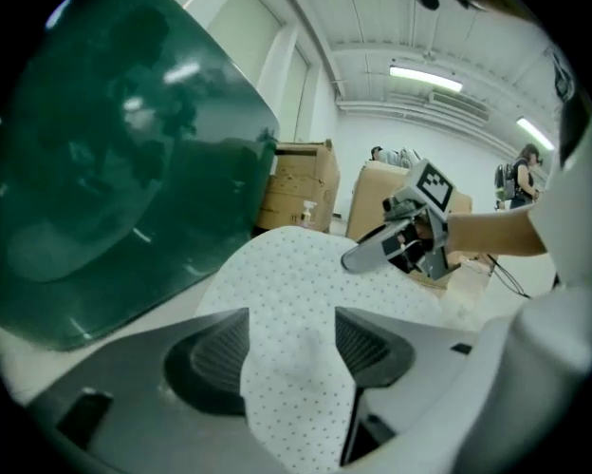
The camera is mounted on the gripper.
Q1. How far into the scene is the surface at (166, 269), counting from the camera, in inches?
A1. 8.8 in.

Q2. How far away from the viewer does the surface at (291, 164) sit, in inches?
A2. 24.4 in.

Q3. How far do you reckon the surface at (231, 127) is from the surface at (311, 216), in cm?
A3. 45.9 cm.

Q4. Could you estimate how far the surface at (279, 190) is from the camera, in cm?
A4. 67.6 cm.

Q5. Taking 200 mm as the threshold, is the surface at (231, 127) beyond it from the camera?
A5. Yes.

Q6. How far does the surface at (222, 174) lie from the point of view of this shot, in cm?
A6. 28.9 cm.

